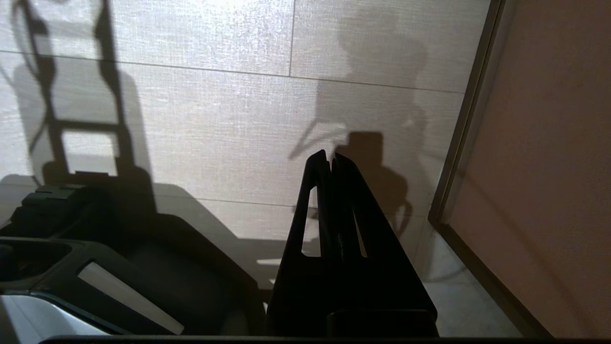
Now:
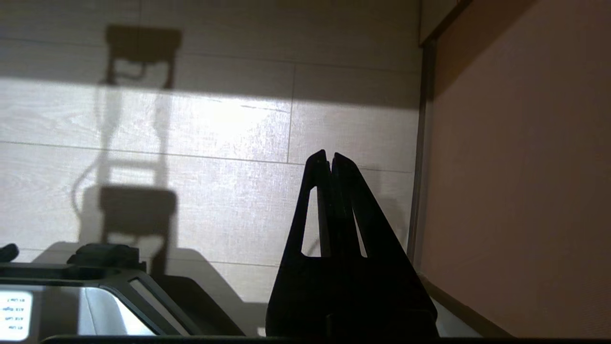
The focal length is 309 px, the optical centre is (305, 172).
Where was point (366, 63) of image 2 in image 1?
out of view
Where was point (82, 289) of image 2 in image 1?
[6, 298]
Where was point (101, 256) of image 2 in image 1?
[58, 210]
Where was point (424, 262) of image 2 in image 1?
[458, 212]
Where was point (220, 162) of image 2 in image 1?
[195, 74]
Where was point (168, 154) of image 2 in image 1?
[121, 61]
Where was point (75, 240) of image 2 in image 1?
[28, 172]
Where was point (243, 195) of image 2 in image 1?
[231, 120]
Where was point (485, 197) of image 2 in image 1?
[592, 171]
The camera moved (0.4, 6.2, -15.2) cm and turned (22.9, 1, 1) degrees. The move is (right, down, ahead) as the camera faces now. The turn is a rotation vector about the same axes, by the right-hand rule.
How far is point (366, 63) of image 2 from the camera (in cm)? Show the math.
Match in image 1: out of view, so can't triangulate
Depth ~ 60.4 cm
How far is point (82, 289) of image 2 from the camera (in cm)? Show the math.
Match in image 1: (6, 298)
Lens distortion: small
Without the rotation = (6, 298) rotated by (-22.9, -1, -1) degrees = (-100, 496)
Disparity in y = 496 - 289 = 207 px
Pixels from centre = 496 - 172 = 324 px
Depth = (focal length * move down - pixels from centre * move ahead) / disparity = (309 * 6.2 - 324 * (-15.2)) / 207 = (1915.8 - (-4924.8)) / 207 = 6840.6 / 207 = 33.0 cm
